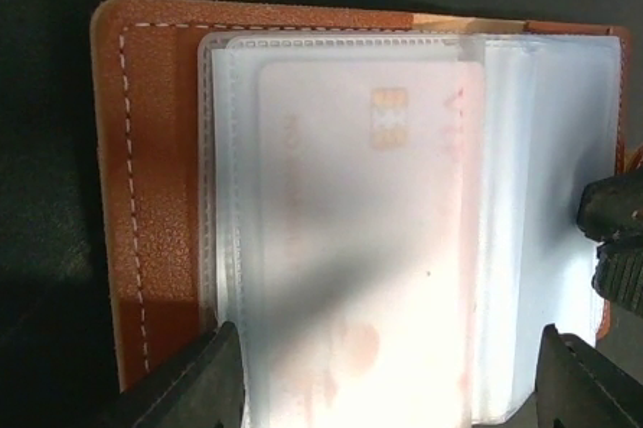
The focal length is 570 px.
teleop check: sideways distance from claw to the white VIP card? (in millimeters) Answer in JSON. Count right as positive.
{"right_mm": -6}
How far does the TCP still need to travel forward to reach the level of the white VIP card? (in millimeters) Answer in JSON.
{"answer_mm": 13}
